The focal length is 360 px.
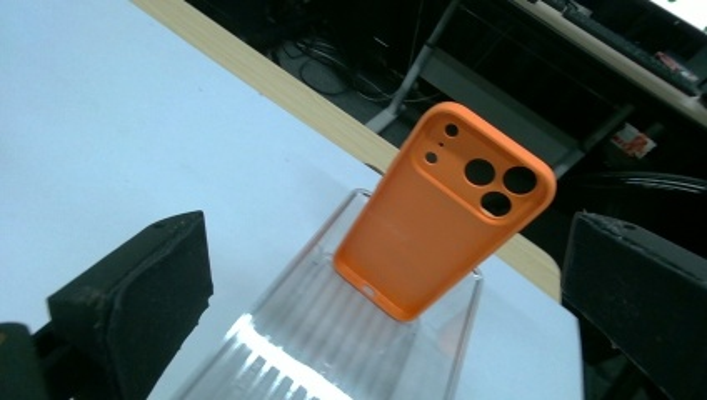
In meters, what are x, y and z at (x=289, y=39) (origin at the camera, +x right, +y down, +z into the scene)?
(-0.314, -0.791, 1.786)

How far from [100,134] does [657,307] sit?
332 mm

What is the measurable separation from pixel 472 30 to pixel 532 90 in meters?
0.412

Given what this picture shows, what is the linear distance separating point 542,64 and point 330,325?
5.635 ft

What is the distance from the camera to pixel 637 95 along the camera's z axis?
83.9 centimetres

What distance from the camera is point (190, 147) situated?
301 mm

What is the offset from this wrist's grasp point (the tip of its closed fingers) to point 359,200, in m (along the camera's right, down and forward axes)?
(-0.003, -0.005, 0.228)

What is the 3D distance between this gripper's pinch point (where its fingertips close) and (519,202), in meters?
0.111

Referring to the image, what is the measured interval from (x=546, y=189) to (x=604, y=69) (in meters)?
0.878

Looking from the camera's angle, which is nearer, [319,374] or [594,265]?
[594,265]

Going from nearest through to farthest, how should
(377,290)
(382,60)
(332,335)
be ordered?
(332,335) < (377,290) < (382,60)

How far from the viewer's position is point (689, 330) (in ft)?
0.205

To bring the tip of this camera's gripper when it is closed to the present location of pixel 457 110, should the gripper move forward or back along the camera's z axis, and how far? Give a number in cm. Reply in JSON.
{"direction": "forward", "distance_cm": 6.7}

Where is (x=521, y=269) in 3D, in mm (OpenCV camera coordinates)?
(187, 78, 401)

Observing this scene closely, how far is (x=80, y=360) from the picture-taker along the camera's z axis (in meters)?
0.054

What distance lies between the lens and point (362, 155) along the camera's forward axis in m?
0.420

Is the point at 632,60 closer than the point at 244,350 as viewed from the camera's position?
No

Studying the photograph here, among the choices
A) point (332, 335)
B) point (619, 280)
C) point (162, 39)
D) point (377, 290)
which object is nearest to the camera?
point (619, 280)

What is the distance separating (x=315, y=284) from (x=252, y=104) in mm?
206

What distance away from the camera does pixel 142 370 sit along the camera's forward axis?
6.1cm

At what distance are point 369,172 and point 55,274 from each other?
0.260m

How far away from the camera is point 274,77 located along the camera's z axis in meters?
0.458

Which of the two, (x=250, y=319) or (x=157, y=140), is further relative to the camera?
(x=157, y=140)

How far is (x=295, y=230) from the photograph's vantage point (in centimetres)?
28.9

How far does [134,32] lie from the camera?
1.219 ft

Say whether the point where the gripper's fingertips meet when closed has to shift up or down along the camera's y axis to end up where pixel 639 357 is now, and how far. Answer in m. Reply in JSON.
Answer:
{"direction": "down", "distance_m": 0.025}

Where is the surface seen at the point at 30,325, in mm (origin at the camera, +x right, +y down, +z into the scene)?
(-164, 65, 184)
